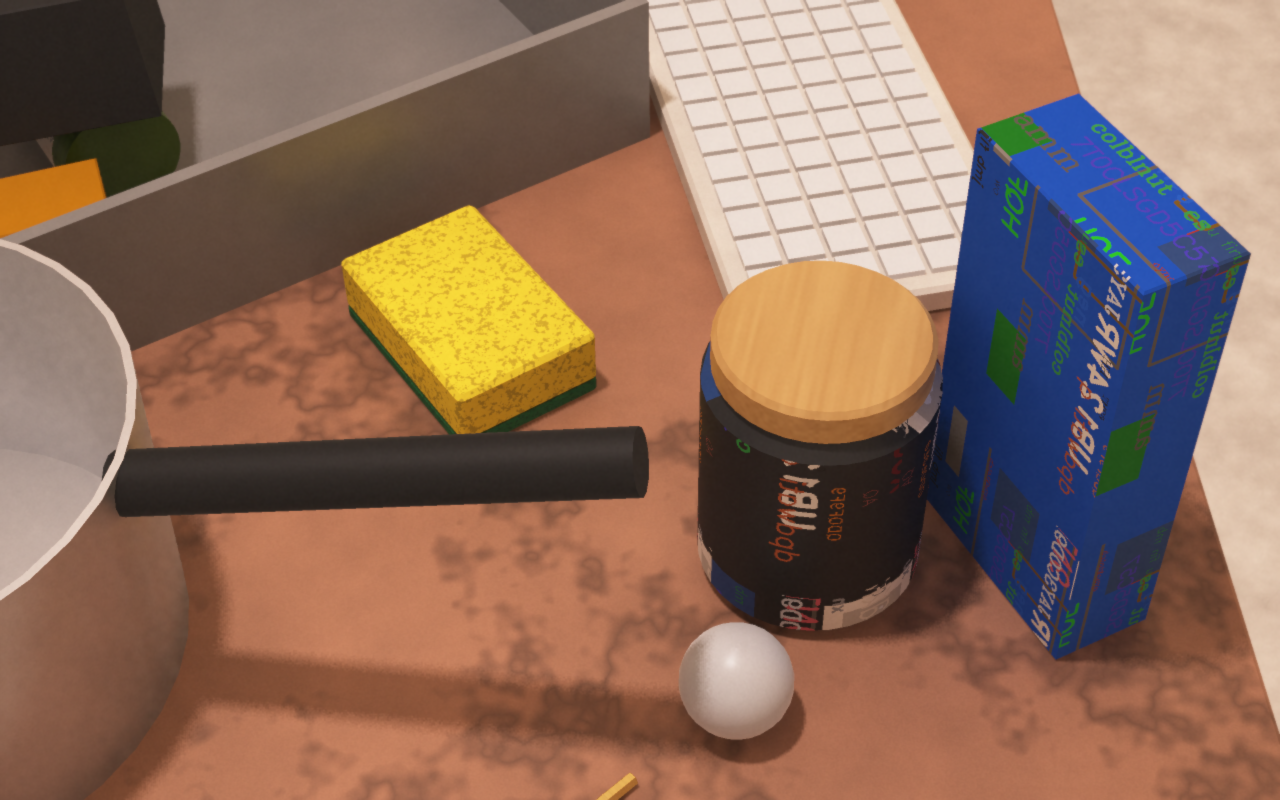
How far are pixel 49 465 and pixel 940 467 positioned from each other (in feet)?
1.13

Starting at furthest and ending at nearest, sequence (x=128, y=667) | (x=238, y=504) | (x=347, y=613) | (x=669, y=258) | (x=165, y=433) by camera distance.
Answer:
(x=669, y=258) → (x=165, y=433) → (x=347, y=613) → (x=128, y=667) → (x=238, y=504)

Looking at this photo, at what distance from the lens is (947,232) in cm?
84.0

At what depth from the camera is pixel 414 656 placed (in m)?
0.71

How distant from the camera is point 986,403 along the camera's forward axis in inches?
27.08

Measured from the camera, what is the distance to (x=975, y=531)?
0.73 meters

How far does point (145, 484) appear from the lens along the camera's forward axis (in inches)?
24.35

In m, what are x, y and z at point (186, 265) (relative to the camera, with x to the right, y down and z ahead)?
(-0.185, -0.055, 0.807)

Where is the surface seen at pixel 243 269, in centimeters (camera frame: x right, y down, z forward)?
(-16.6, -5.5, 82.5)

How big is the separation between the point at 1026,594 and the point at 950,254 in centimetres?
17.9

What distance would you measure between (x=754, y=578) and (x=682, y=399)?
4.73 inches

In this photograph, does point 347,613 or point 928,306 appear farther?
point 928,306

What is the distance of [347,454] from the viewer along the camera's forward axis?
0.60 meters

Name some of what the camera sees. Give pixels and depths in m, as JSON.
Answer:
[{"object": "sponge", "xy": [470, 325], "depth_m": 0.783}, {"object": "box", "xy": [1076, 367], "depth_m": 0.624}]

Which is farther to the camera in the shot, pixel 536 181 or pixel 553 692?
pixel 536 181

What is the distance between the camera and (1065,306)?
24.33 inches

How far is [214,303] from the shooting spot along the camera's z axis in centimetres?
82.8

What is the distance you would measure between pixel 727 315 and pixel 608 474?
10.2 cm
